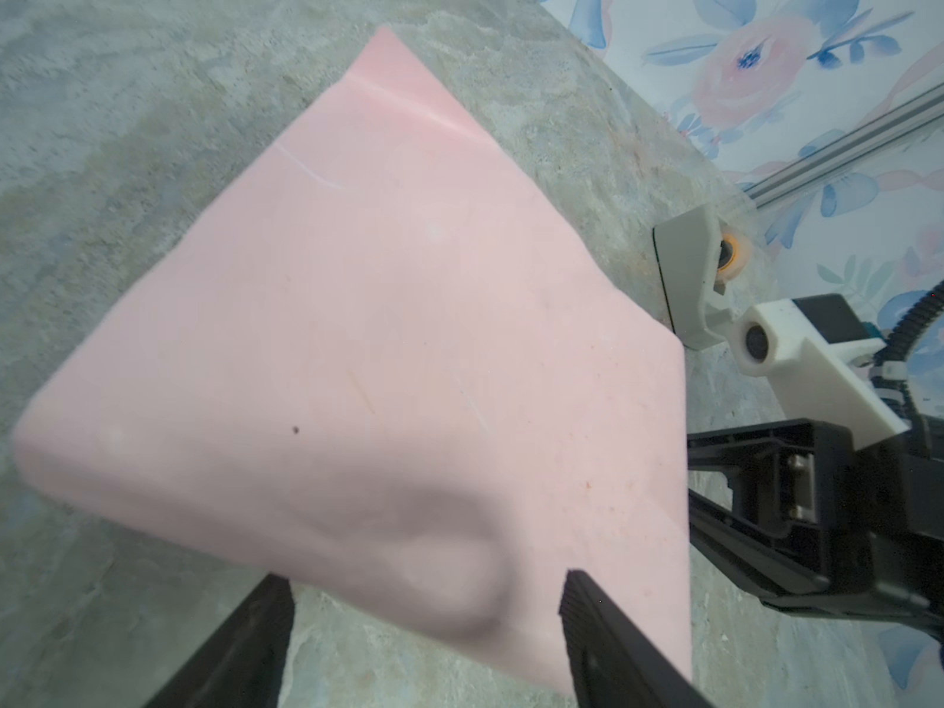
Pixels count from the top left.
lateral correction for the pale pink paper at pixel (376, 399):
left
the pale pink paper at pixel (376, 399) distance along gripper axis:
37 mm
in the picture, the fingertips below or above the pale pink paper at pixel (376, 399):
below
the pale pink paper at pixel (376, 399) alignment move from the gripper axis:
left: 15 mm, then up: 27 mm
